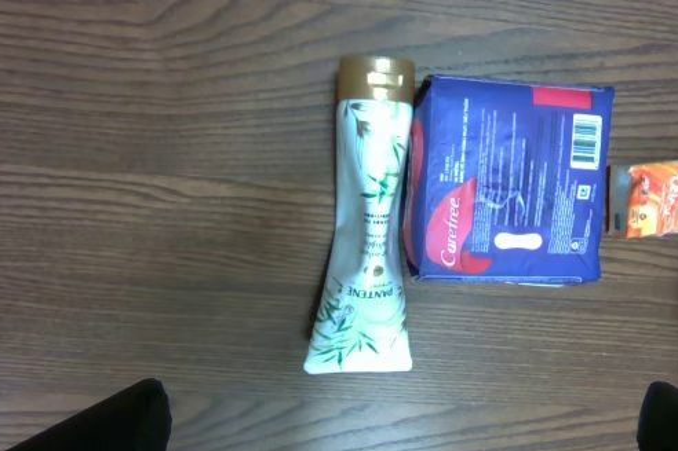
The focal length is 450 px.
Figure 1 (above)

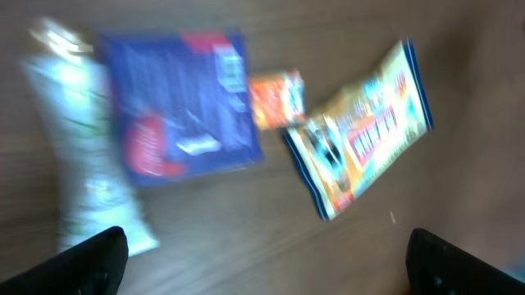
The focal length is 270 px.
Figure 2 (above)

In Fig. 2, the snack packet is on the right.
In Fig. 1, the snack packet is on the right.
